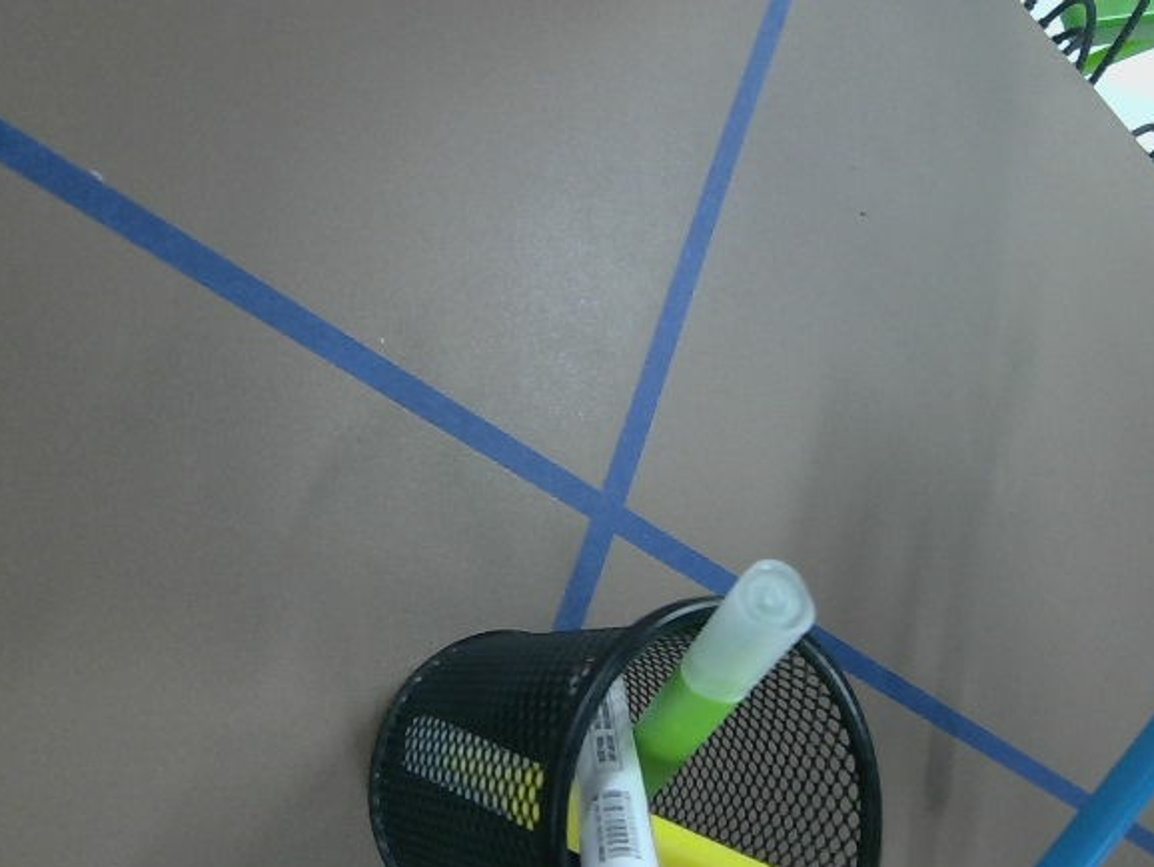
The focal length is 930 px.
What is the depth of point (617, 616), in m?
0.300
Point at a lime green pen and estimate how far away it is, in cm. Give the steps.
Position in the image: (761, 618)
Opposite edges: (688, 652), (741, 700)
Apparent span = sqrt((741 - 688)^2 + (700 - 652)^2) = 72 px
Real span: about 1.5 cm
Distance from the camera = focal length * real span / apparent span = 930 * 1.5 / 72 = 19.4 cm
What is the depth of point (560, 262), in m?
0.310
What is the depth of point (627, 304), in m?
0.323
